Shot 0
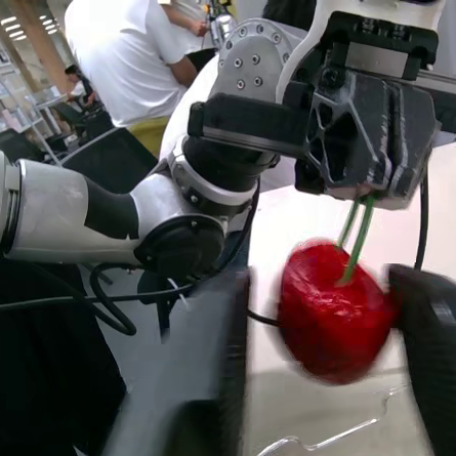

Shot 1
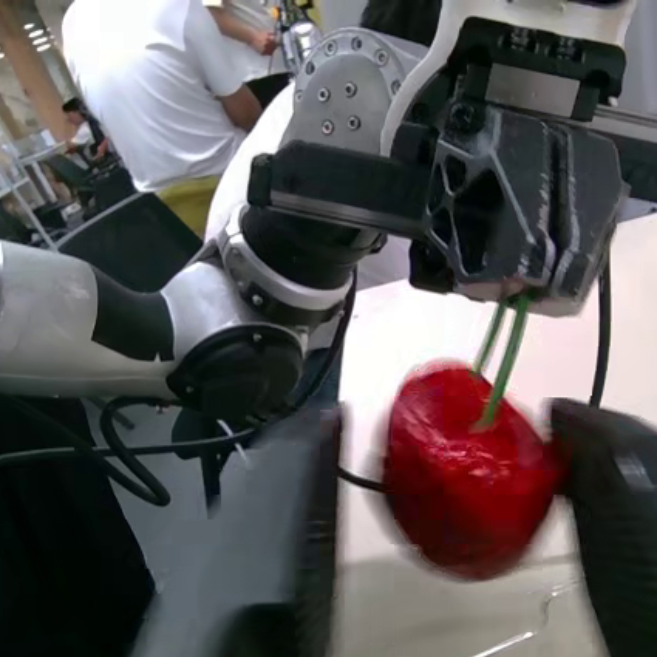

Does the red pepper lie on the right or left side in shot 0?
Right.

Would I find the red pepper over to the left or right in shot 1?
Right.

